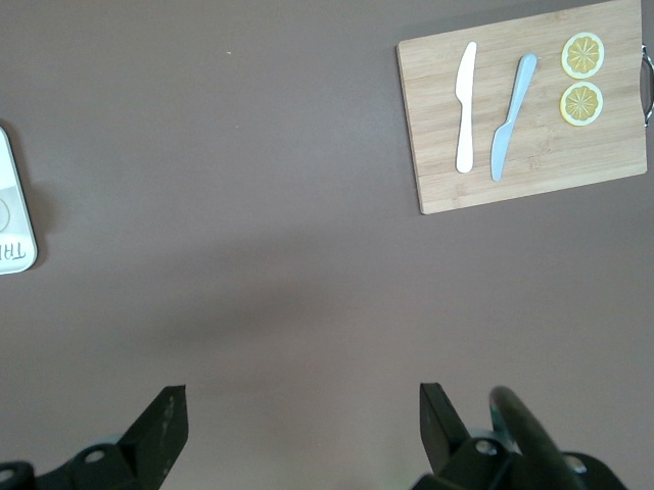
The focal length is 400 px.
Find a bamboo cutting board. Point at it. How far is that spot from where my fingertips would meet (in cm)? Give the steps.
Where the fingertips would meet: pixel (303, 390), depth: about 16.4 cm
Bamboo cutting board: pixel (553, 155), depth: about 55.5 cm
Ahead = object depth - fingertip depth = 55.5 - 16.4 = 39.1 cm
Right of the fingertips: about 32.8 cm
Down from the fingertips: about -18.9 cm
Straight-line distance = sqrt(ahead^2 + right^2 + down^2) = sqrt(39.1^2 + 32.8^2 + (-18.9)^2) = 54.4 cm
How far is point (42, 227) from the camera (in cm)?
57.5
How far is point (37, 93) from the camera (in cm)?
54.5
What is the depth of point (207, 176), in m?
0.567
